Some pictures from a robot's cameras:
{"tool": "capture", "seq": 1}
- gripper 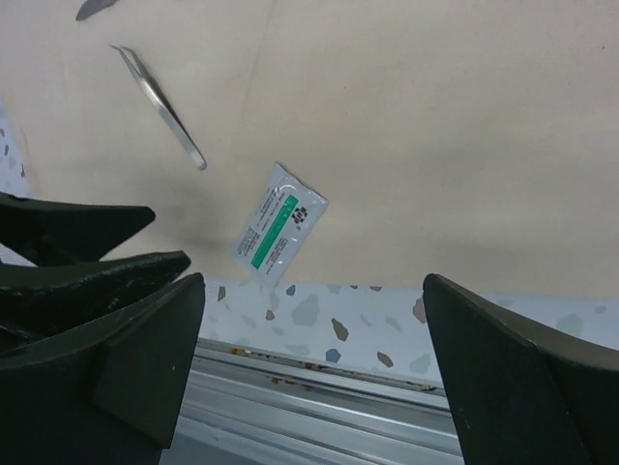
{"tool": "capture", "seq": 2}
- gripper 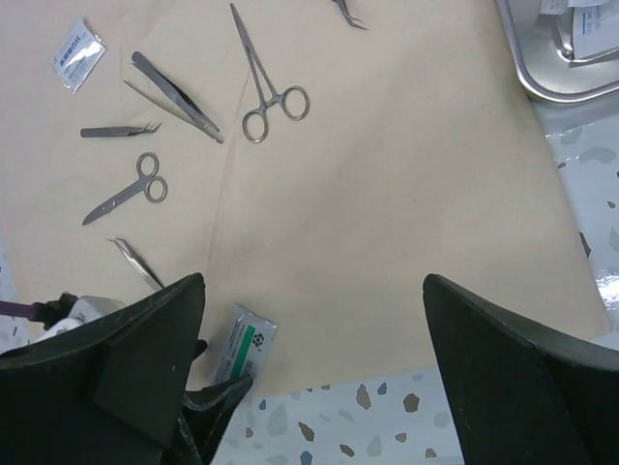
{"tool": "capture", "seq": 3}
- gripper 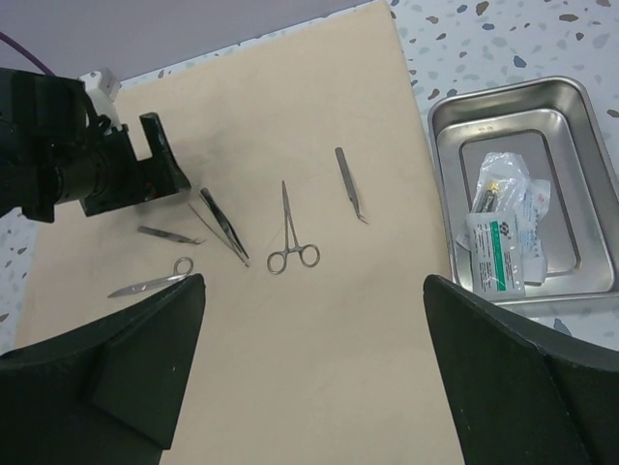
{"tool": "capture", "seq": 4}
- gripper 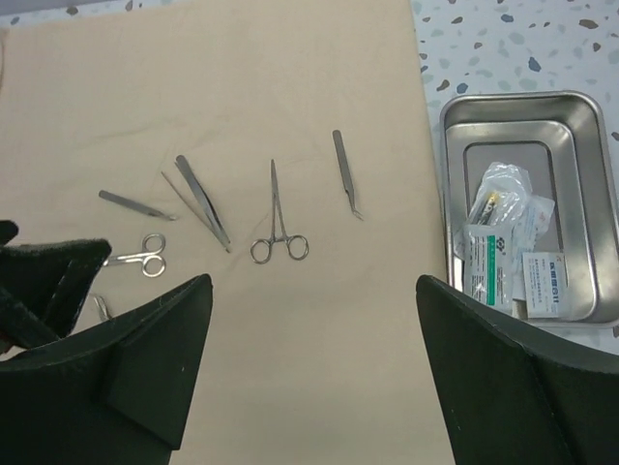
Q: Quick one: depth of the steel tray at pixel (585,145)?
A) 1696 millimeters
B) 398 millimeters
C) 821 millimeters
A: B
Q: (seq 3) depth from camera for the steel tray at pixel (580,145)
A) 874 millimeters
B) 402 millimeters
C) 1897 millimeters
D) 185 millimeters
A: B
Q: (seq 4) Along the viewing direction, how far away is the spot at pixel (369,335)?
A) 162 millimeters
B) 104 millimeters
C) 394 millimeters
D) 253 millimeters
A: C
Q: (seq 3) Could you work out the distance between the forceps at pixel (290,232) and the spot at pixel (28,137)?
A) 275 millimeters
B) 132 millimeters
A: A
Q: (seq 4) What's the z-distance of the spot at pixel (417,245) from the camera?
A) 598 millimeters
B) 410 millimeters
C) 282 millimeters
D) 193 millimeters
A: B
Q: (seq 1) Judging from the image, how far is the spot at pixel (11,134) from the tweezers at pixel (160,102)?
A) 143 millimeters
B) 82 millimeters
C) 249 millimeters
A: C
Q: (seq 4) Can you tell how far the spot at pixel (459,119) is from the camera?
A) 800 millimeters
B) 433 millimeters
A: B
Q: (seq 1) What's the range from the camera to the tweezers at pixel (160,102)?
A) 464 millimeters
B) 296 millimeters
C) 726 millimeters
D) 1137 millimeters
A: B
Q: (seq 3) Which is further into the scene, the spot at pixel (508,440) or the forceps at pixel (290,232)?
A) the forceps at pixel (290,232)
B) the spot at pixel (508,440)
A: A
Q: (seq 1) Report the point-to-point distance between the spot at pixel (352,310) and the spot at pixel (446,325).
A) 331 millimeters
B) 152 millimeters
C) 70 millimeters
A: B
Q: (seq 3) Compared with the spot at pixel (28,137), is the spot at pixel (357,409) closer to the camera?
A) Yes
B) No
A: B
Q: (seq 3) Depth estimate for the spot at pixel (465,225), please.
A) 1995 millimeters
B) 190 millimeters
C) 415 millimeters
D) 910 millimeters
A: C
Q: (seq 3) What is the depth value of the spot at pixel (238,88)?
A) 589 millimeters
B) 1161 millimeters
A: A
